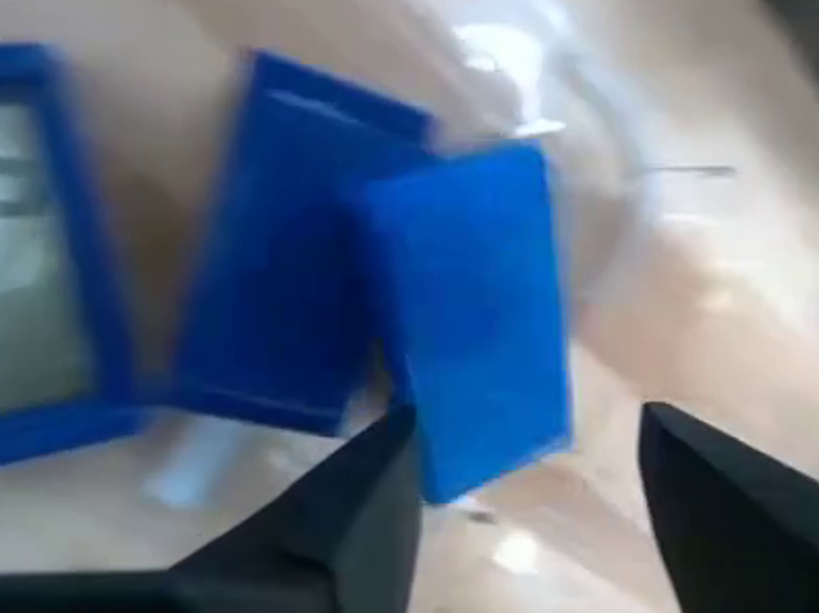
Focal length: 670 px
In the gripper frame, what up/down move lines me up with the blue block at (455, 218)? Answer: Up by 3.0 cm
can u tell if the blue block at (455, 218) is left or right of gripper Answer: Left
